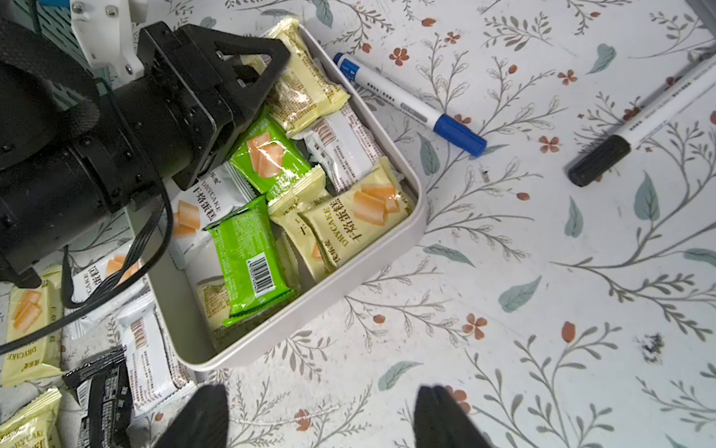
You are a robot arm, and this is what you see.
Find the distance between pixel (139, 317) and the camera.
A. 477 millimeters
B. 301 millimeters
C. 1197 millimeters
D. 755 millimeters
B. 301 millimeters
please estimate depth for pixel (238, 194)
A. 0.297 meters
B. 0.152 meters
A. 0.297 meters
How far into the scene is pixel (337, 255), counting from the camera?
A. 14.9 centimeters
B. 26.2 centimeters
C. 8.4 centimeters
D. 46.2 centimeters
B. 26.2 centimeters
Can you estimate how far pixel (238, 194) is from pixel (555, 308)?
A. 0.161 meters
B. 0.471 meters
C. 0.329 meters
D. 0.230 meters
D. 0.230 meters
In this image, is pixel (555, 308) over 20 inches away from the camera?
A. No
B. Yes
A. No
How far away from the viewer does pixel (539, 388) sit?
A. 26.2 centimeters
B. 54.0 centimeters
A. 26.2 centimeters
